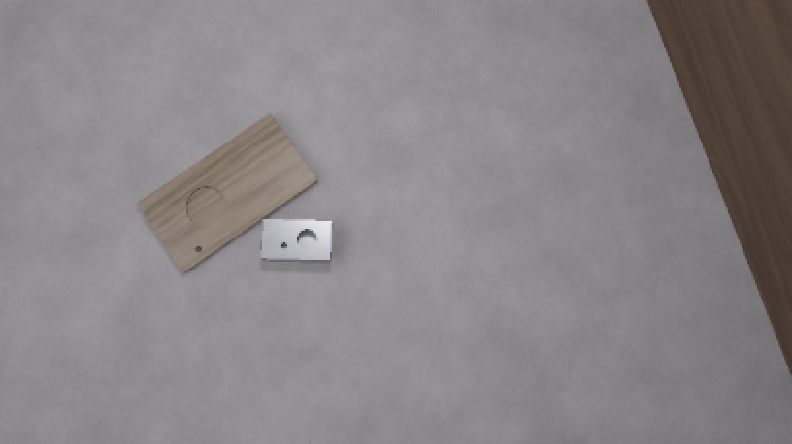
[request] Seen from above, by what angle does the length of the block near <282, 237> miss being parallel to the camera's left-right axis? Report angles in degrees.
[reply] 1°
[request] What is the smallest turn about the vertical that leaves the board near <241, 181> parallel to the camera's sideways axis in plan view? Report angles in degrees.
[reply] 36°
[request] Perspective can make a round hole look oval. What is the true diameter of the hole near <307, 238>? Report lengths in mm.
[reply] 21 mm
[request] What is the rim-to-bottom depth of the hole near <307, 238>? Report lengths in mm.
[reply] 20 mm
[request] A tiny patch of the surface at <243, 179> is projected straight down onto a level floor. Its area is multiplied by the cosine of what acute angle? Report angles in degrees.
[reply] 0°
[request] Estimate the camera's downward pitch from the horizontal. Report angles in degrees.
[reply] 81°
